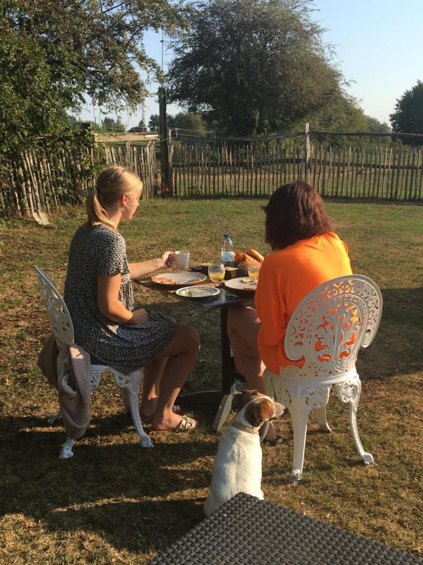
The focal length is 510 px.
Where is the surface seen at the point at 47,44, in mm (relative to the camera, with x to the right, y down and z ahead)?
(-4527, -6540, 14078)

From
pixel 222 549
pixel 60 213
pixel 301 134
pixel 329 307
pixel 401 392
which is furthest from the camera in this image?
pixel 301 134

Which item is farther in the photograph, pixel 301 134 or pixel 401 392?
pixel 301 134

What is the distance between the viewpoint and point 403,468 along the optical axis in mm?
2906

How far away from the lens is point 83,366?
9.28ft

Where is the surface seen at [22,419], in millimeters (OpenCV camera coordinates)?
(-1286, 930, 3469)

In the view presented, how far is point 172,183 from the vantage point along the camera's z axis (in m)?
14.3

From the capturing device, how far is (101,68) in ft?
56.5

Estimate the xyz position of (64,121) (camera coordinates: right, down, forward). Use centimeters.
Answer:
(-315, -345, 1097)

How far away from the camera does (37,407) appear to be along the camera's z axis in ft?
11.9

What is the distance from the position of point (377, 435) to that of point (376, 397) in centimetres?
54

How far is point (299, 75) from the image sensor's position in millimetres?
27328

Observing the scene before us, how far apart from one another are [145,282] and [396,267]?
4780mm

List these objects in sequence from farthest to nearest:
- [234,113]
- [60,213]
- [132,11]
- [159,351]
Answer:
[234,113] → [132,11] → [60,213] → [159,351]

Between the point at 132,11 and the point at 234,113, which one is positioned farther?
the point at 234,113

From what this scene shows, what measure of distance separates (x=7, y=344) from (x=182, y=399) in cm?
190

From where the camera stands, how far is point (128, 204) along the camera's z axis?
2.94m

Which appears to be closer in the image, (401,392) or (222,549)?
(222,549)

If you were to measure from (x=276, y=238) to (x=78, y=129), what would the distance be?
29.7 ft

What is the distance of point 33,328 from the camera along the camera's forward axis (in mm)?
5000

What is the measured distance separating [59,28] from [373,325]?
50.7 feet

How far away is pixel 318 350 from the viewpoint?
2.65 meters

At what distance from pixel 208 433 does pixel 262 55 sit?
1084 inches
